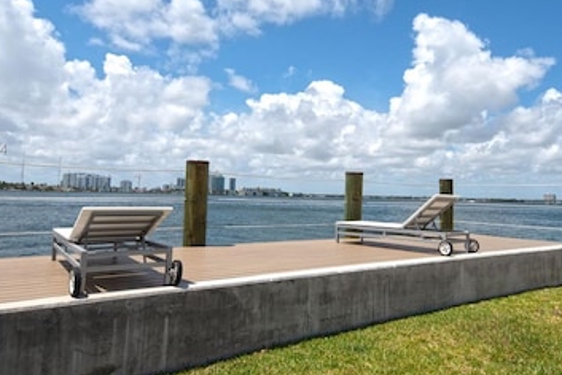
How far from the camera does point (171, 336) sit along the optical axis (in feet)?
12.0

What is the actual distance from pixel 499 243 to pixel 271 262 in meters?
4.94

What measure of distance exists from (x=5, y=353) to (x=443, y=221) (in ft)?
26.6

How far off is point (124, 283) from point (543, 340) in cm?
381

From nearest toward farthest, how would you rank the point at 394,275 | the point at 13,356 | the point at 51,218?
1. the point at 13,356
2. the point at 394,275
3. the point at 51,218

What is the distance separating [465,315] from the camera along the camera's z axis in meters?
5.13

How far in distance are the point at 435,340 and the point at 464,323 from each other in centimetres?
65

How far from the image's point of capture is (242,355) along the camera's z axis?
397cm

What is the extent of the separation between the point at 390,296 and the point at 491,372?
1.29 metres

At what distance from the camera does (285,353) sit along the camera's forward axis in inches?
158

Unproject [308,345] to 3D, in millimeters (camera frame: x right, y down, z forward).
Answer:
(242, 1319, 4210)

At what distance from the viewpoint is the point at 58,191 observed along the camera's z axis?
10454mm

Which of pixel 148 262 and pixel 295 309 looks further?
pixel 148 262

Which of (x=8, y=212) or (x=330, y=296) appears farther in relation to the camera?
(x=8, y=212)

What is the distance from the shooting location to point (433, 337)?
4470 mm

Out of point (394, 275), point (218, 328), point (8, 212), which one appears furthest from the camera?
point (8, 212)

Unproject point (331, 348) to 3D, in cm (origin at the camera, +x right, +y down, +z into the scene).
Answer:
(44, 133, 415)

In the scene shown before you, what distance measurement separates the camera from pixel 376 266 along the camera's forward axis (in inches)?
192

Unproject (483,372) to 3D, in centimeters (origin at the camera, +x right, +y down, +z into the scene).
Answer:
(157, 142, 379)

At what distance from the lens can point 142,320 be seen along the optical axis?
11.6 feet

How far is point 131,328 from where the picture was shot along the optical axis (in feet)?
11.4

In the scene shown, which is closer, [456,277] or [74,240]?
[74,240]

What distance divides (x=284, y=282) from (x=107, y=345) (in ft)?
4.70
